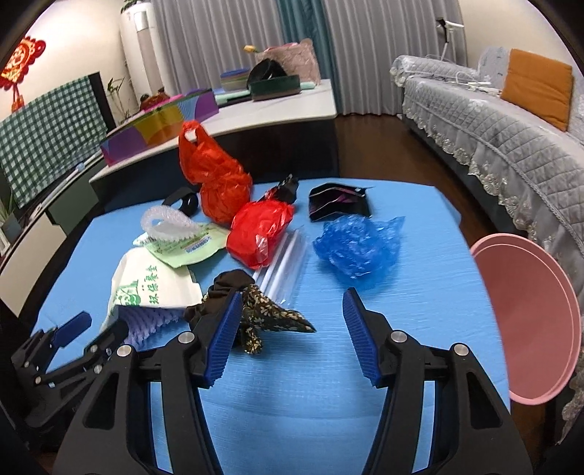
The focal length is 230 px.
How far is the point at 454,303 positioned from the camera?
15.0 centimetres

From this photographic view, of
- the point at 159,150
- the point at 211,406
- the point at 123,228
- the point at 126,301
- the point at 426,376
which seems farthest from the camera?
the point at 123,228

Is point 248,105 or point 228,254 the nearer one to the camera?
point 228,254

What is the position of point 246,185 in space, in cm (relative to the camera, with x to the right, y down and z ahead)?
(-5.3, -6.5, 25.6)

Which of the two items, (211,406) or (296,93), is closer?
(211,406)

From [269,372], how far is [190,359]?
9.7 centimetres

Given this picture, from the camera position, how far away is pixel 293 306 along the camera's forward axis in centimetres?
18.3

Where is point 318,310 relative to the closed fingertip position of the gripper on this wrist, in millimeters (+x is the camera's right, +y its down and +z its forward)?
(21, 21, 48)

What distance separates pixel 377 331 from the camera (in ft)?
0.265

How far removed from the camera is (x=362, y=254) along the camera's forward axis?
0.533 feet

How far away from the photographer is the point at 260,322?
0.128 metres

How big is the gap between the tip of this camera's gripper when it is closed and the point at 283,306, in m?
0.058

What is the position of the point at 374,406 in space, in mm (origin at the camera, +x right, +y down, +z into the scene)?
(55, 111, 112)

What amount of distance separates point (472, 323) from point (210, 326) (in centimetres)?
19.3

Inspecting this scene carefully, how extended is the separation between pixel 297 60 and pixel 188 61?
1.800 m

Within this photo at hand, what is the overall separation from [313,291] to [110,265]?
12.62 inches

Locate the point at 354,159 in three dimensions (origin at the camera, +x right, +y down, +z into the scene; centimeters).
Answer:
(32.9, -42.7, 110.2)

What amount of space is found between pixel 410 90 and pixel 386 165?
0.646 metres

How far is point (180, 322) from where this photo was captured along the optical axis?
18.6 cm

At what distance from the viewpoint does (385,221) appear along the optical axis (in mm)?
231

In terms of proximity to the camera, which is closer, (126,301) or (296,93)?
(126,301)

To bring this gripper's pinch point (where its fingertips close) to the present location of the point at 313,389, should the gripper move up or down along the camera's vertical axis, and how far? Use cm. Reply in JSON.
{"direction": "down", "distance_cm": 6.7}

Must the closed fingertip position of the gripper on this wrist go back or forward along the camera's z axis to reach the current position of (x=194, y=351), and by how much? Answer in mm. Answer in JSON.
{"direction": "back", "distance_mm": 60}

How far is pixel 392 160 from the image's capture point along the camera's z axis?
1.034 metres

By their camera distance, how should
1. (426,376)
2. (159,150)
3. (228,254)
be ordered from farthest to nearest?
1. (159,150)
2. (228,254)
3. (426,376)

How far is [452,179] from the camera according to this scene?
826 mm

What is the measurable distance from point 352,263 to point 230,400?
0.139 metres
